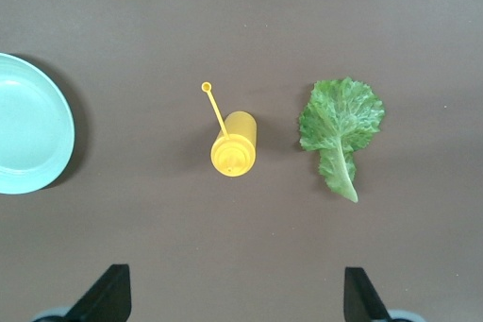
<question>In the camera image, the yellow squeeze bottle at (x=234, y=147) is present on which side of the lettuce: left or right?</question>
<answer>left</answer>
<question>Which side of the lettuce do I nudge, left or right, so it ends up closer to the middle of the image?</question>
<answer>right</answer>
